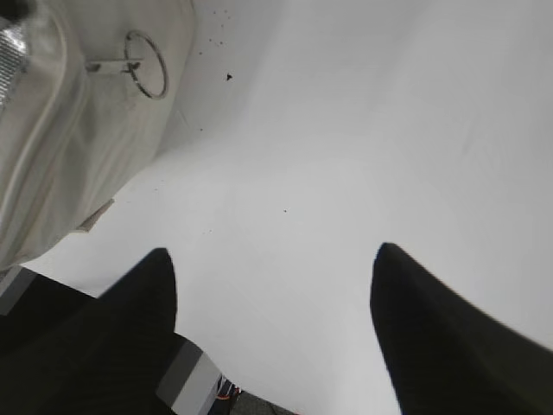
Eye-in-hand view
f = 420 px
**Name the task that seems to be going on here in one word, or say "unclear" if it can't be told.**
Unclear

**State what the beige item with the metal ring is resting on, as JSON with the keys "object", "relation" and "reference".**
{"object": "beige item with a metal ring", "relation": "on", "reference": "white surface"}

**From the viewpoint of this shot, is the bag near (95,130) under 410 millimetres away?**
yes

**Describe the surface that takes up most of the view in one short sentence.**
It is a smooth, plain white surface with a few small dark specks on it.

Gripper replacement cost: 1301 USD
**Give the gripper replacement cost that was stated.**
1301 USD

